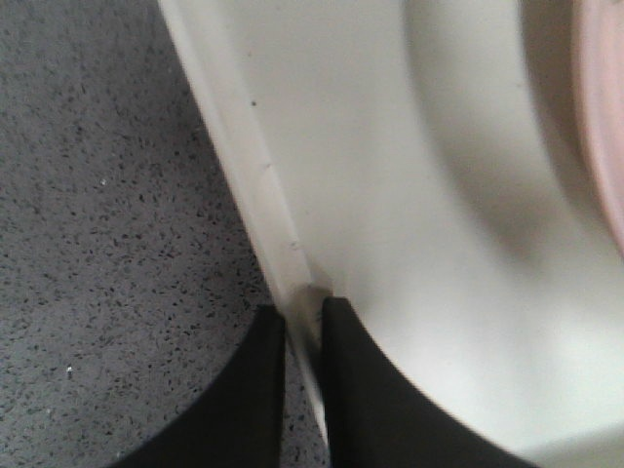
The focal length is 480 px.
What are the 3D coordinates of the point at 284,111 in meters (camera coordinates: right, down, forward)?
(-0.004, -0.025, 0.121)

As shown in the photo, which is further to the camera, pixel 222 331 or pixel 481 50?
pixel 222 331

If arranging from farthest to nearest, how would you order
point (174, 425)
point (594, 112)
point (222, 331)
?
point (222, 331) → point (594, 112) → point (174, 425)

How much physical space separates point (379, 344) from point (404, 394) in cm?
4.7

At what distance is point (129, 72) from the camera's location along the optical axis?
0.680ft

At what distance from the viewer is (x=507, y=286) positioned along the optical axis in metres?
0.125

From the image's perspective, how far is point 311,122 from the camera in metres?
0.120

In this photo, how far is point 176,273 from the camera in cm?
20.5

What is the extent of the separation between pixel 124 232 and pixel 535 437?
167 mm

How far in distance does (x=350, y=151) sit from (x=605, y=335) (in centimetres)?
8.3

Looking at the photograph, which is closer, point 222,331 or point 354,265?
point 354,265

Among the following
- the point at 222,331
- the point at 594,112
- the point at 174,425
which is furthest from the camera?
the point at 222,331

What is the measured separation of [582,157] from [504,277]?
0.037 metres

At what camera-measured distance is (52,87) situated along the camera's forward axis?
8.33 inches

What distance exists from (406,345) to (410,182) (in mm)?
42

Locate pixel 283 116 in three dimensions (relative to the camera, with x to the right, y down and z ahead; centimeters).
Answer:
(-0.5, -2.4, 12.1)

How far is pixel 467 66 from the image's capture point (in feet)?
0.392

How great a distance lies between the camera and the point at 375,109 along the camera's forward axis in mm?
119

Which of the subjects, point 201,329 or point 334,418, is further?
point 201,329

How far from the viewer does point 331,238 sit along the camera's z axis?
123 mm

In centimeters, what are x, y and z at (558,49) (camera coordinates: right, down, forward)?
(6.5, -4.1, 12.3)

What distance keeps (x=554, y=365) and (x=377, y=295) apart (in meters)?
0.050

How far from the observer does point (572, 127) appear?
12.5 centimetres
